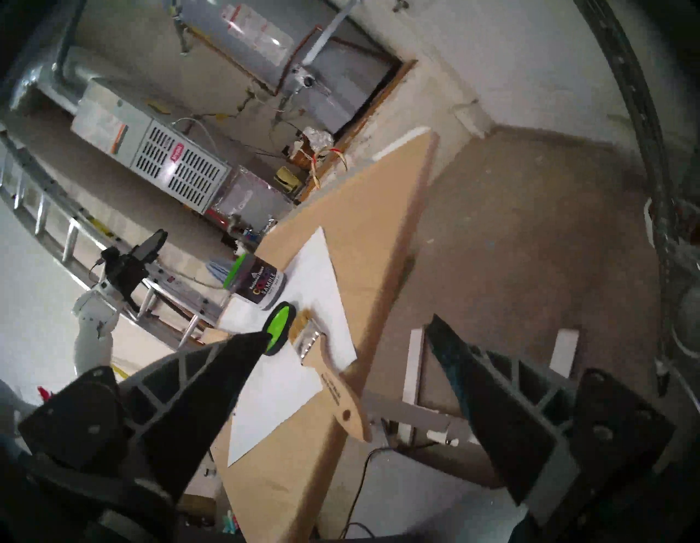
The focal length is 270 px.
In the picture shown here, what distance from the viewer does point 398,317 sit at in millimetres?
1290

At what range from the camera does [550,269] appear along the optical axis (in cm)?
83.0

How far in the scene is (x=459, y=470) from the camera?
697mm

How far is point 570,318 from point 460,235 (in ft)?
2.11

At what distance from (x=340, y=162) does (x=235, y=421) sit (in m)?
1.50

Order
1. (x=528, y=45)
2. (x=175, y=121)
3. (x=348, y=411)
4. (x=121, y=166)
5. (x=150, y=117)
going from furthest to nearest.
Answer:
(x=121, y=166) > (x=175, y=121) > (x=150, y=117) > (x=528, y=45) > (x=348, y=411)

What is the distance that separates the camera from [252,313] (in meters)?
0.48

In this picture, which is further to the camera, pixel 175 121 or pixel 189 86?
pixel 189 86

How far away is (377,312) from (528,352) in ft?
2.59

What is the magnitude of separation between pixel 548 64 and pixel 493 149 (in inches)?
25.61

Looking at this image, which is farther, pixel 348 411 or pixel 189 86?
pixel 189 86

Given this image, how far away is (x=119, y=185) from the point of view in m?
1.58

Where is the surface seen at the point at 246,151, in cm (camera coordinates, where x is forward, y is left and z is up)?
(196.0, 76.9, 86.0)

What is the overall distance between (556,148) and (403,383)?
48.08 inches

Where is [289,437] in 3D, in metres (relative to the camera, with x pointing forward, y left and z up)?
(0.210, 0.049, -0.146)

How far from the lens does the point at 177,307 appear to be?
178.5 centimetres

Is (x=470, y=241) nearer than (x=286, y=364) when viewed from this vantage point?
No

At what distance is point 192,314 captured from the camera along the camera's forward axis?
5.853 ft

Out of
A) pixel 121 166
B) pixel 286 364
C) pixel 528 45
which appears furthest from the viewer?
pixel 121 166

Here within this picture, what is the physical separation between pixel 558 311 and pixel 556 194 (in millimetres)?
494

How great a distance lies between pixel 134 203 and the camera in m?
1.60

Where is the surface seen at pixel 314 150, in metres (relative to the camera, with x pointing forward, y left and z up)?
(1.827, 0.229, 0.797)

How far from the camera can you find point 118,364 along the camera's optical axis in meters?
2.08
